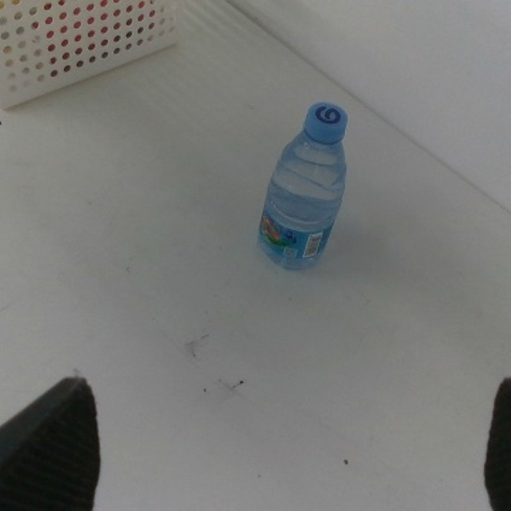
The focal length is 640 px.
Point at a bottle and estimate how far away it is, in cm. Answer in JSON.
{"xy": [305, 189], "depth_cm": 50.8}
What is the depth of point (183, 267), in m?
0.579
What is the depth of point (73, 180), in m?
0.621
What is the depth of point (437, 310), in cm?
59.7
